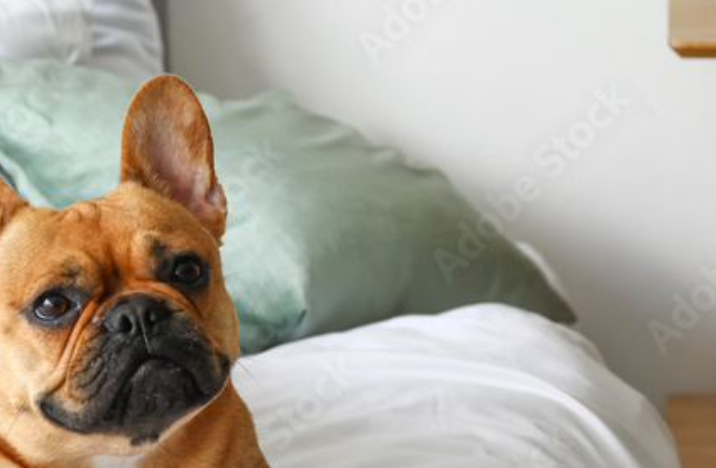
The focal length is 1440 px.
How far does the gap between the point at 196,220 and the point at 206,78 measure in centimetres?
95

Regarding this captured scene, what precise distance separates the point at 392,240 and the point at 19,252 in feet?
1.91

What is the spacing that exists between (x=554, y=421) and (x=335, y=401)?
19 centimetres

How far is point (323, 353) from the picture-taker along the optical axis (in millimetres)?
1376

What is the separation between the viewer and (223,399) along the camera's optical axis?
1.07 m

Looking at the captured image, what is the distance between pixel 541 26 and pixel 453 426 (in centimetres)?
83

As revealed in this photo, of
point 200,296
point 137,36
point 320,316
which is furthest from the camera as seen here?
point 137,36

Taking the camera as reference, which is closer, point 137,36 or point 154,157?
point 154,157

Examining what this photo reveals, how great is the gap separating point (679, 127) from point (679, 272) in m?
0.20

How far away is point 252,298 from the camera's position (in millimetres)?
1415

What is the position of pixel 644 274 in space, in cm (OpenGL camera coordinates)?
(39, -6, -196)

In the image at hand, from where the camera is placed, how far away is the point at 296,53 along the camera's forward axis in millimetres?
1937

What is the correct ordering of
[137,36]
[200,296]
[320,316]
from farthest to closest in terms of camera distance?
1. [137,36]
2. [320,316]
3. [200,296]

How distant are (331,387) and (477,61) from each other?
74cm

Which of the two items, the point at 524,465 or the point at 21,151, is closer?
the point at 524,465

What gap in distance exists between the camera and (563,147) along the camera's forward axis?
1.93 meters

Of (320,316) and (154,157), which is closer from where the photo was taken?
(154,157)

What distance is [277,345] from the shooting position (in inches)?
56.9

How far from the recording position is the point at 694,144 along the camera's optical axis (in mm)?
1916

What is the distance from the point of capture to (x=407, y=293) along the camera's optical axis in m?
1.49

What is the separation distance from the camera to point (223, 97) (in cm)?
194

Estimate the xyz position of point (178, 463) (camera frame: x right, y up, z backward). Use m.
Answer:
(-0.13, -0.16, -1.02)

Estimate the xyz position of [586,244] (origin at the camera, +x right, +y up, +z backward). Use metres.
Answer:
(0.31, -0.01, -1.97)
